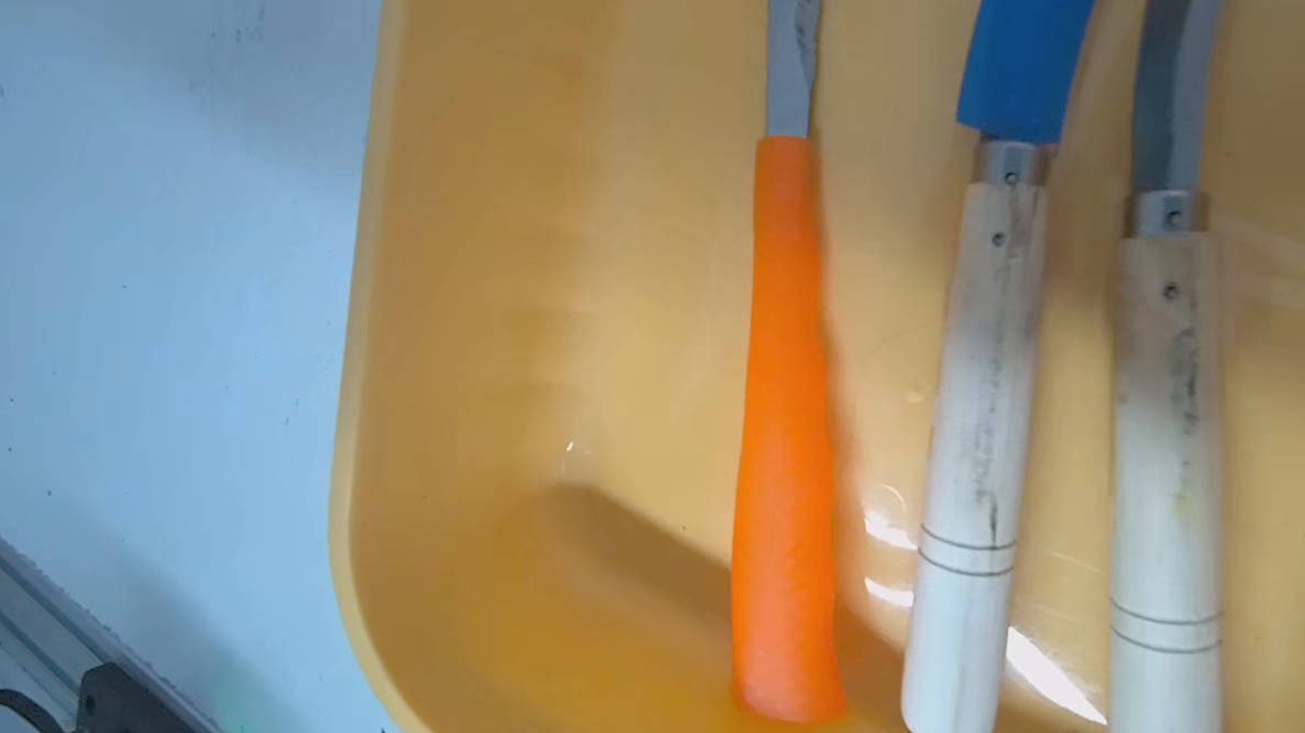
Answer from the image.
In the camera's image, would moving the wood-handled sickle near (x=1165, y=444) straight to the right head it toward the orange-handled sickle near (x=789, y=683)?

no

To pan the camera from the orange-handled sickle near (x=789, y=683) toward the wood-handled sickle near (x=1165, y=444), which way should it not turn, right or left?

left

